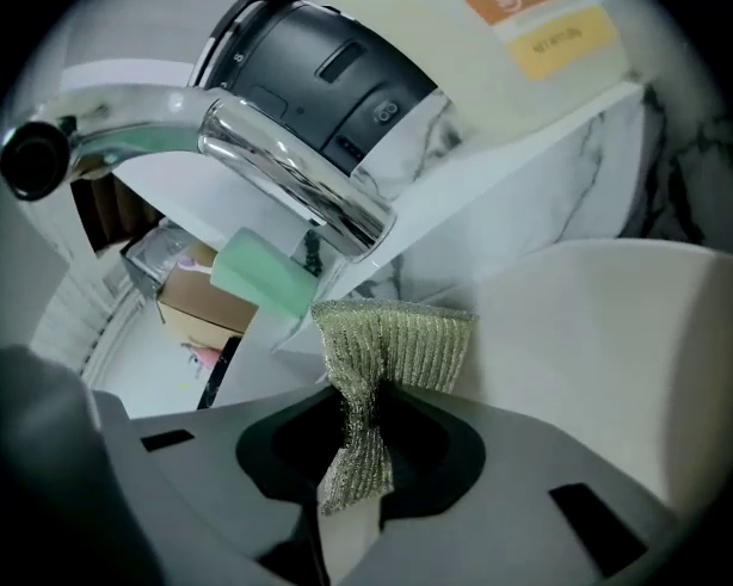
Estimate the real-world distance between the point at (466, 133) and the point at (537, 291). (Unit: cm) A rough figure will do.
11 centimetres
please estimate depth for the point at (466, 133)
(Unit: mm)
88 millimetres
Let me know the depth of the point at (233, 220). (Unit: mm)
517 millimetres
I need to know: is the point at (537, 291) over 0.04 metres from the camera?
Yes
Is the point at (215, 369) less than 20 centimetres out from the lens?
No
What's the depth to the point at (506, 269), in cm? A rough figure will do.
8 centimetres
